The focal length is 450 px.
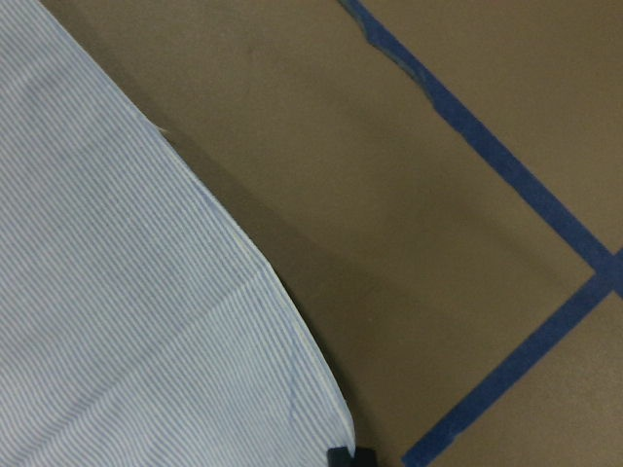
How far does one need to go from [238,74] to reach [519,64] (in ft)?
0.395

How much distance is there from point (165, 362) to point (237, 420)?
0.130ft

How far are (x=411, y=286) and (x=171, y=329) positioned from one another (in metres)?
0.105

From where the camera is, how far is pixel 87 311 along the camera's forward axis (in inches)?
7.81

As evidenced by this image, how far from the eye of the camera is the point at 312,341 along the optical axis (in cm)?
18.4

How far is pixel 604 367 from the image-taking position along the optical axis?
18.7cm

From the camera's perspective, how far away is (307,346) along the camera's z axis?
0.600 ft

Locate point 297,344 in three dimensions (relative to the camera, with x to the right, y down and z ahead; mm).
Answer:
(-6, 46, 183)

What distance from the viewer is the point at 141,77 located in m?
0.200

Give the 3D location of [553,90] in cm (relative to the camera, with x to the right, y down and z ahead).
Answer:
(10.2, -6.0, 19.0)

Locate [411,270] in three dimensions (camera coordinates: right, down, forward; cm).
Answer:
(4.2, 1.7, 19.2)

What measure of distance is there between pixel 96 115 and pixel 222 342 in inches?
4.52

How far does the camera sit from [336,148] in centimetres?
19.5

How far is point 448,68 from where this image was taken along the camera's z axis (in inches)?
7.60

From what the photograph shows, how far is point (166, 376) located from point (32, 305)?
6.9 cm

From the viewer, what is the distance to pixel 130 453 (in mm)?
191

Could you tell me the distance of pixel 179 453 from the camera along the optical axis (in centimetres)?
18.9

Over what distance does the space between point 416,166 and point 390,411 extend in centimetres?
10.5
